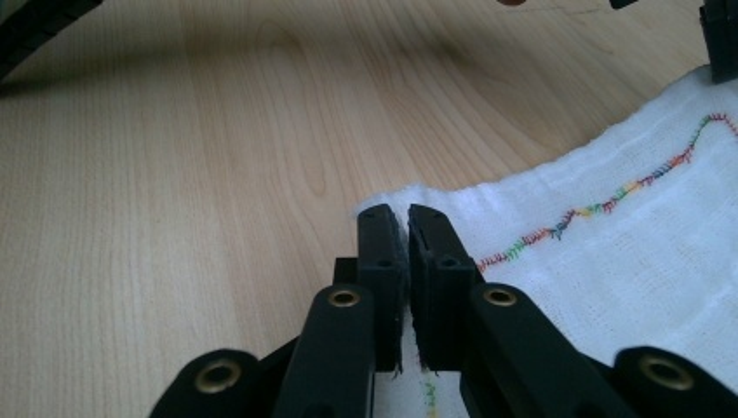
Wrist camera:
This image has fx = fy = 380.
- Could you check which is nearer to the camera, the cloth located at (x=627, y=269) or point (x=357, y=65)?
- the cloth located at (x=627, y=269)
